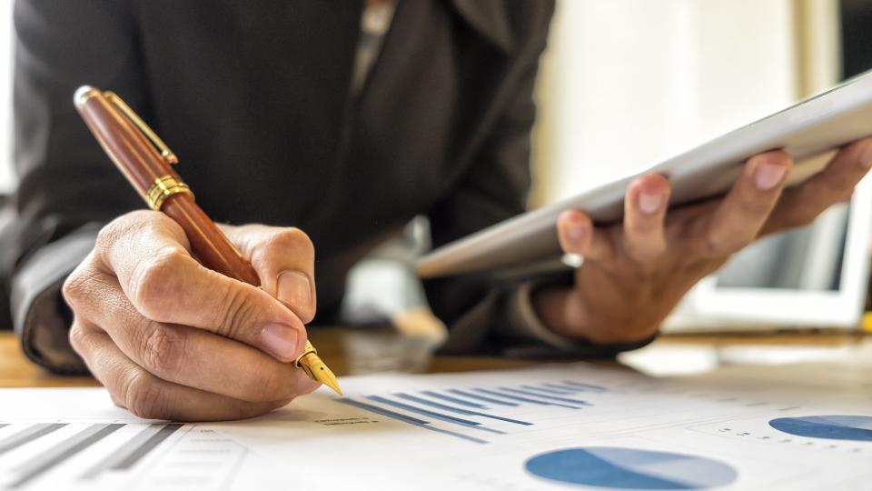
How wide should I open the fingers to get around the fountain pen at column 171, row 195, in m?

Around 0.014m, I'd say.

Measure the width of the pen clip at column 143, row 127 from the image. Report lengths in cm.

I'd put it at 0.3cm.

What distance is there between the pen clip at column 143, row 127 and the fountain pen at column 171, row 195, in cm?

Around 4.0cm, point to point.

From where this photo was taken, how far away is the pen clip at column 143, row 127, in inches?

That's 14.9in.

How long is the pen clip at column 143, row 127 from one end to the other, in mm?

I'd put the pen clip at column 143, row 127 at 37mm.

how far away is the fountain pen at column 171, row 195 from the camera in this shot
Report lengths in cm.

Somewhere near 35.1cm.

